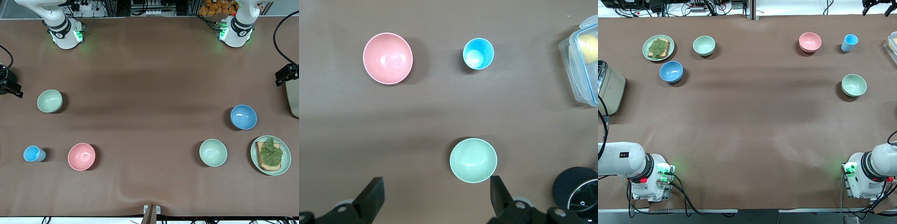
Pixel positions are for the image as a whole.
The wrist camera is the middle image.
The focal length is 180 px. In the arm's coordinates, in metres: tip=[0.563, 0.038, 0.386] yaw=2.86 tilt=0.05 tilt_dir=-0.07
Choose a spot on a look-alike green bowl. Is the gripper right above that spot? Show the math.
Look-alike green bowl: pixel (473, 160)
Where the gripper would land: (451, 115)
Gap right in the picture ≈ 0.067 m
Gap up in the picture ≈ -0.140 m
Picture right, in the arm's axes = (cos(yaw), sin(yaw)) = (cos(2.86), sin(2.86)) = (-0.961, 0.278)
Picture up, in the arm's axes = (-sin(yaw), cos(yaw)) = (-0.278, -0.961)
Move = gap right × picture right + gap up × picture up = 0.067 × (-0.961, 0.278) + (-0.140) × (-0.278, -0.961) = (-0.025, 0.153) m
New position = tip + move = (0.563, 0.038) + (-0.025, 0.153) = (0.538, 0.191) m
Length of the move = √((-0.025)² + 0.153²) = 0.155 m
Lined up (within 0.02 m)? 0.155 ≥ 0.02, so no
